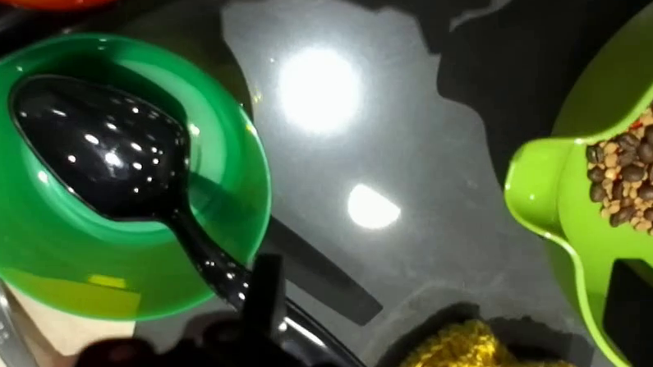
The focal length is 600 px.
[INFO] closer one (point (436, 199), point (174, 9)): point (174, 9)
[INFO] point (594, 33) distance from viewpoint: 27.7 cm
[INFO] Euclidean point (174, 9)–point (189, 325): 16.0 cm
